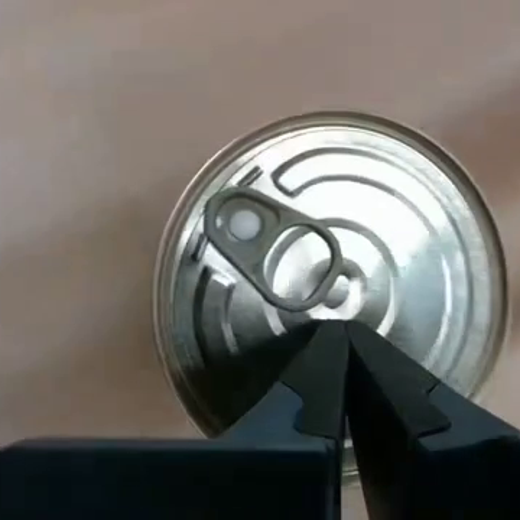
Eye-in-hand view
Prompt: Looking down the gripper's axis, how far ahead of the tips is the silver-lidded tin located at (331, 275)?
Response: about 27 millimetres

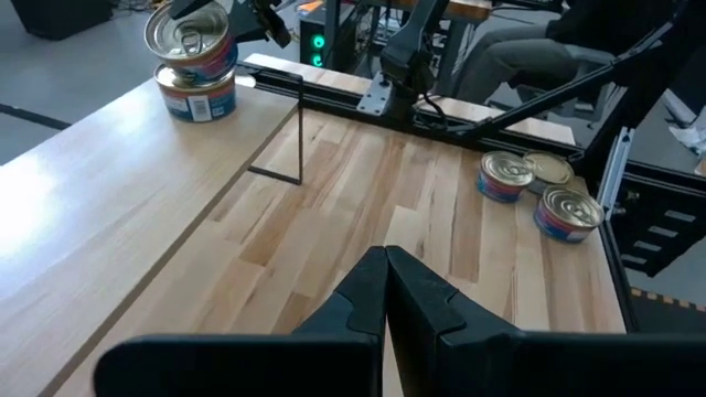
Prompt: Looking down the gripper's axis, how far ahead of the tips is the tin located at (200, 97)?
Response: about 305 millimetres

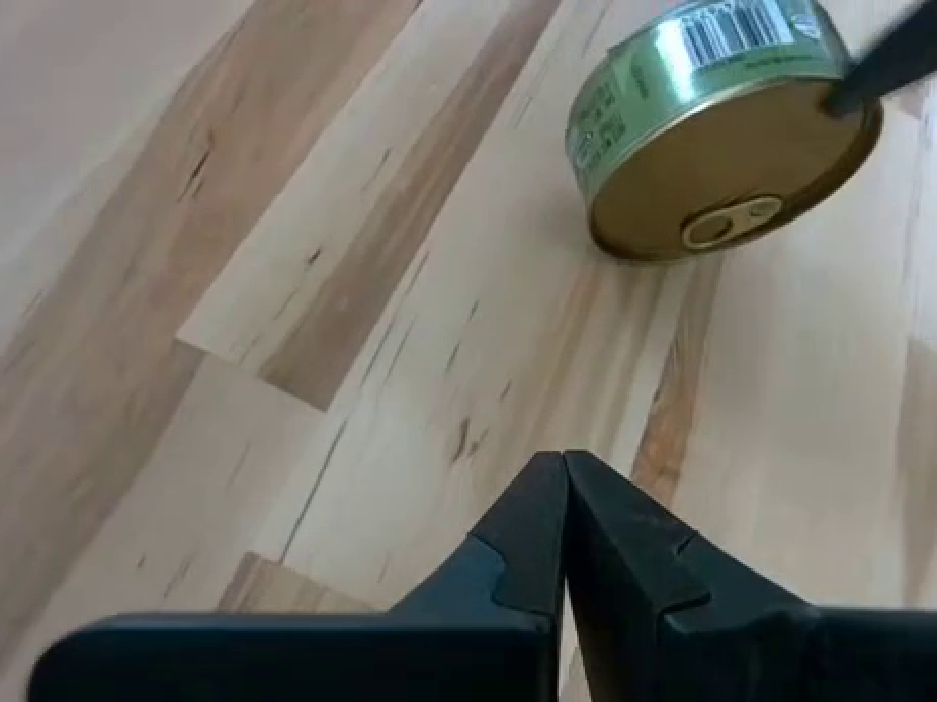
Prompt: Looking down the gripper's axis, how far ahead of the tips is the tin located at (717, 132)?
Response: about 83 millimetres

